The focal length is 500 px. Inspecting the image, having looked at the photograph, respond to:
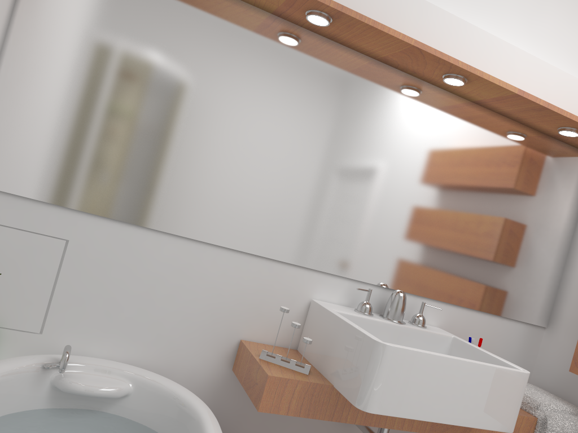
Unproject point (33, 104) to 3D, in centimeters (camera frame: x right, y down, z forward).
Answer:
(-83, -36, 162)

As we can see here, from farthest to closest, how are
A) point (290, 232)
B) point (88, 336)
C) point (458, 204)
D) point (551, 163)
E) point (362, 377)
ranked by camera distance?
point (551, 163), point (458, 204), point (290, 232), point (88, 336), point (362, 377)

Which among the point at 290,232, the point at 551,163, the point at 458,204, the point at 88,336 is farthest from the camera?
the point at 551,163

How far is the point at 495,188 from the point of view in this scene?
2291 mm

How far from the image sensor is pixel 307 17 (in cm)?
176

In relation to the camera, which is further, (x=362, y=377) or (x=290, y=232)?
(x=290, y=232)

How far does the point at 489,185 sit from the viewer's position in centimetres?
228

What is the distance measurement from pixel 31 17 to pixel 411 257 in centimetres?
168

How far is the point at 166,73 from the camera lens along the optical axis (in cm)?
175

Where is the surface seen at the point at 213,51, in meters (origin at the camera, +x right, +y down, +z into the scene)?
(-0.27, -0.60, 1.80)

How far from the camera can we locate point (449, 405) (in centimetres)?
163

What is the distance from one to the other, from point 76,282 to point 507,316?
1.91 meters

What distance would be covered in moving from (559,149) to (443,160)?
664mm

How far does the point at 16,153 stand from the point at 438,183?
5.36 feet

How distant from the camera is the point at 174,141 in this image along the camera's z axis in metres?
1.78

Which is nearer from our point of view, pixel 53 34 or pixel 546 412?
pixel 53 34

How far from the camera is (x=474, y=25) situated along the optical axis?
2.02 metres

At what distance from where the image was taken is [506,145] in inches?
90.0

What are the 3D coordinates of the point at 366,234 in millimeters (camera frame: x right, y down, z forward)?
(323, 74, 2083)

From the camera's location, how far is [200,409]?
1553 mm

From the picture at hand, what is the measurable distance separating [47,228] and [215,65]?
810mm

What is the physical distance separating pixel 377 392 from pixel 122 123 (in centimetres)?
122

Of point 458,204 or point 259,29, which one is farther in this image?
point 458,204
